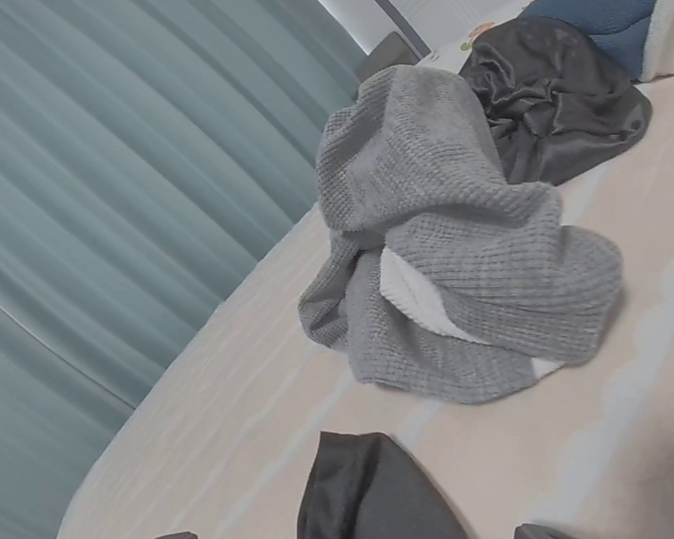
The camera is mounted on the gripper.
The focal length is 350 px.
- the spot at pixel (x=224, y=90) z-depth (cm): 123.2
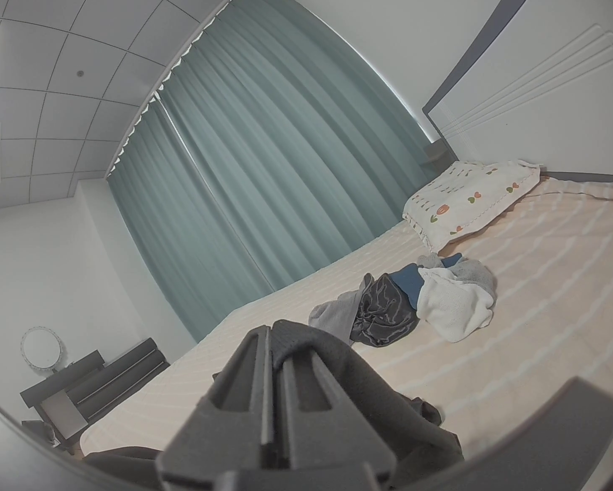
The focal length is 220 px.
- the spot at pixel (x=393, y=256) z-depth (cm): 89.4
